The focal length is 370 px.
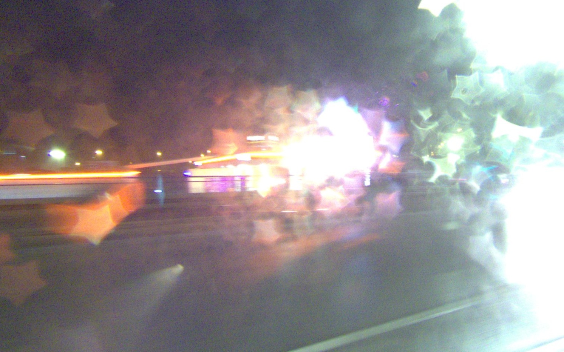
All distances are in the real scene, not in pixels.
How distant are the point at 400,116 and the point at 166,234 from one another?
10.6 metres

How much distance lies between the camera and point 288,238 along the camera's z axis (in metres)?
7.66

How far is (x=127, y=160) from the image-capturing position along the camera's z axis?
3597cm

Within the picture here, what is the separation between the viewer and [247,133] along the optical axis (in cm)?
3679

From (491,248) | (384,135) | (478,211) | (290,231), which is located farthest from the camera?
(384,135)

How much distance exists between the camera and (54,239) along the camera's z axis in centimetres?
675

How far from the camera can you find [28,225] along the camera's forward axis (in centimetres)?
852

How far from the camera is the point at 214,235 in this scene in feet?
26.2

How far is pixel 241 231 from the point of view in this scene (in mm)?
8449

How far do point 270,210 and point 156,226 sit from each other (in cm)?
424

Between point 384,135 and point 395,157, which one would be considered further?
point 384,135

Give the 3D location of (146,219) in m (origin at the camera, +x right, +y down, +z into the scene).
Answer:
(-3.39, 1.04, 9.51)

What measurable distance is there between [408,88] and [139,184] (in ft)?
34.2

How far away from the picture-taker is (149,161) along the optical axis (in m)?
35.9

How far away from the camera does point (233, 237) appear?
7.62 metres

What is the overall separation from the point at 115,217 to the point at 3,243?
164 inches

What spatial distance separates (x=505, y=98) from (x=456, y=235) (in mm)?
16826

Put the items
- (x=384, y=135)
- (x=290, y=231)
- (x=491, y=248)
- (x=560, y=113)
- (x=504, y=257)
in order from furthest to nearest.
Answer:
(x=560, y=113)
(x=384, y=135)
(x=290, y=231)
(x=491, y=248)
(x=504, y=257)

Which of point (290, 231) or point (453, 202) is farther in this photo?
point (453, 202)

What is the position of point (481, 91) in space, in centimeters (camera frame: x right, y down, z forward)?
(871, -356, 1583)

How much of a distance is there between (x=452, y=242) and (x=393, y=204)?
5430 millimetres

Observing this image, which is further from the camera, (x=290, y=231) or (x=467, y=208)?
(x=467, y=208)

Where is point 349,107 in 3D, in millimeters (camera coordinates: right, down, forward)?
(2209, -2141, 11914)
